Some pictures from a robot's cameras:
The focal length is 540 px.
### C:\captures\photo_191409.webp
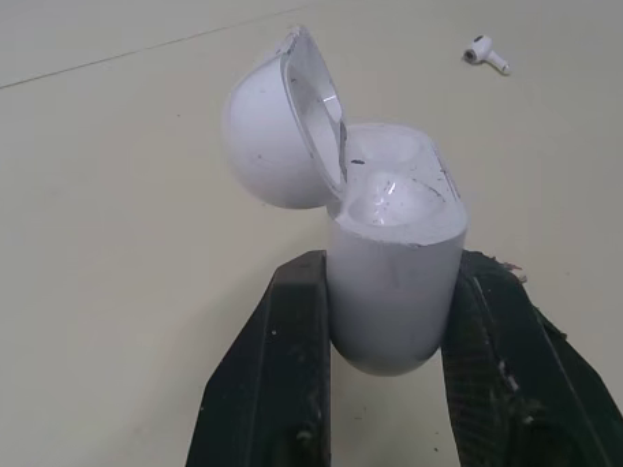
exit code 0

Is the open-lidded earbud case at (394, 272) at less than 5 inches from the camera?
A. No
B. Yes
B.
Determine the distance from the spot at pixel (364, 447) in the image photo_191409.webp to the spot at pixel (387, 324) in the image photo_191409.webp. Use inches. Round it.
1 inch.
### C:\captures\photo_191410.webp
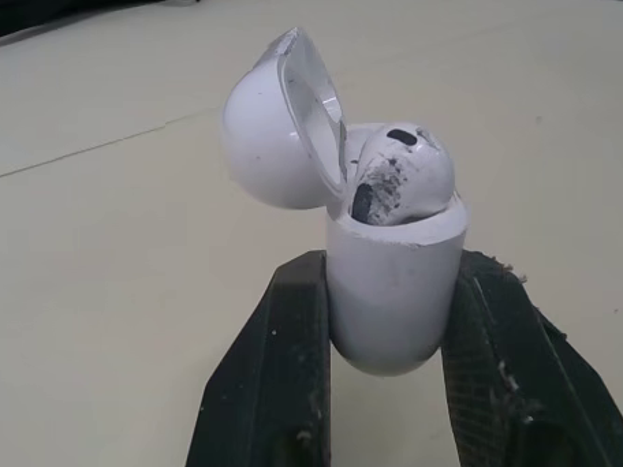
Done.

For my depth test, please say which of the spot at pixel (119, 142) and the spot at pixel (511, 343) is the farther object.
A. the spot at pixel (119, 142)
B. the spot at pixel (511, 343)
A.
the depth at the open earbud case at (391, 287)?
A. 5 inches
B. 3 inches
B.
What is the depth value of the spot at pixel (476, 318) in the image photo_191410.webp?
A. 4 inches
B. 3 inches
B.
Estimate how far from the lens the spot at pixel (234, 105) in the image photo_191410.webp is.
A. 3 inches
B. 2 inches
A.
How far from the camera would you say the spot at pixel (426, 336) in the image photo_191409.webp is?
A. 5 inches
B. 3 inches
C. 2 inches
B.
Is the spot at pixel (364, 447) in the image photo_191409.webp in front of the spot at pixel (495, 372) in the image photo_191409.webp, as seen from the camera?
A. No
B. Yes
A.
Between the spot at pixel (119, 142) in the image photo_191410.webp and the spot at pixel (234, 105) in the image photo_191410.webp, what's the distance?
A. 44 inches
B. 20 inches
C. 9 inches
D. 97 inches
C.
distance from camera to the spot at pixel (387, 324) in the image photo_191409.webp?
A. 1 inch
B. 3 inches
B.
